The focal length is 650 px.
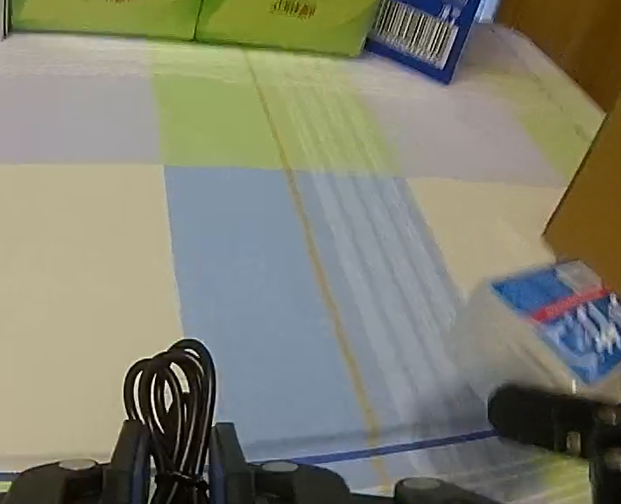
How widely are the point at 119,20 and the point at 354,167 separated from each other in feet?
0.627

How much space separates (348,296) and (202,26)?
24.0cm

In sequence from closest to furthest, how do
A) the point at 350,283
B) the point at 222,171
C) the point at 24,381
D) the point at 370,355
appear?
the point at 24,381 < the point at 370,355 < the point at 350,283 < the point at 222,171

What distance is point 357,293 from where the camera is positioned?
0.309 metres

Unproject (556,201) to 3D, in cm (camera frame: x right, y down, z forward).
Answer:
(17.2, -3.5, 43.2)

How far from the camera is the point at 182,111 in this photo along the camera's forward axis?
378 millimetres

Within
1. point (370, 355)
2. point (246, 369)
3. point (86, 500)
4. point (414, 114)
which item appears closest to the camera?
point (86, 500)

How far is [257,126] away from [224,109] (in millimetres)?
23

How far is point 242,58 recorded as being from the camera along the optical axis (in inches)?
17.69

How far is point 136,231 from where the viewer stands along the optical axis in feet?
0.970

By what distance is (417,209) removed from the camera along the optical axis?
37.2 centimetres

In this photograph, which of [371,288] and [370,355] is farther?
[371,288]

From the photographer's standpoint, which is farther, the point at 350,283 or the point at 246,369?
the point at 350,283

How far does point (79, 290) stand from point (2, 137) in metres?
0.117

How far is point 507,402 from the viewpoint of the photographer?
18.8cm

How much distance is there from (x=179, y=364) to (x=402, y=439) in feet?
0.416

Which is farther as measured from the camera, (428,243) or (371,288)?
(428,243)

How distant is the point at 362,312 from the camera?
301mm

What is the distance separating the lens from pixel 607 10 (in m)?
0.716

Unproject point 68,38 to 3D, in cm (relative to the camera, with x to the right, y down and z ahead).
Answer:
(-16.1, -15.0, 41.1)

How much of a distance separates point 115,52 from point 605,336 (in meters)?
0.346

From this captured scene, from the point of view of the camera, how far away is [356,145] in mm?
405

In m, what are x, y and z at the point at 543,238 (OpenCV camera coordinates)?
(0.146, -0.009, 0.390)
